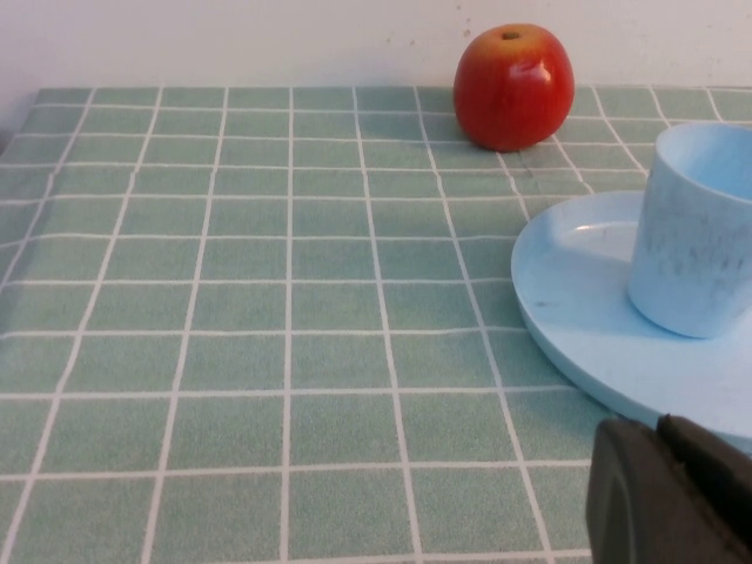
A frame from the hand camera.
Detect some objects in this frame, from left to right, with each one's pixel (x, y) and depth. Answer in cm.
- red apple: [514, 84], 47.7 cm
- light blue plate: [570, 264], 40.5 cm
- light blue cup: [691, 276], 33.8 cm

